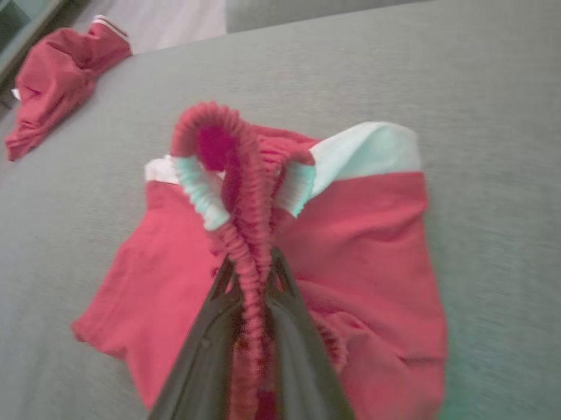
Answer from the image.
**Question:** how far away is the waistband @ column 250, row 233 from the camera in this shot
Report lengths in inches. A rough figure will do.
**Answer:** 4 in, roughly.

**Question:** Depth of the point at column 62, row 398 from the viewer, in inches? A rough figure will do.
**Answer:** Its depth is about 8 in.

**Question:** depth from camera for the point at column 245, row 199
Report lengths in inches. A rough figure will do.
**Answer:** It's 4 in away.

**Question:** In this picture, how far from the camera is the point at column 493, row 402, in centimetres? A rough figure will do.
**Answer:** About 12 cm from the camera.

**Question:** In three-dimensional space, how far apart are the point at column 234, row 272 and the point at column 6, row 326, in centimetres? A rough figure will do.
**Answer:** Estimated: 32 cm.

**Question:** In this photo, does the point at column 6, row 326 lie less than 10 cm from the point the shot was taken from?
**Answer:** No

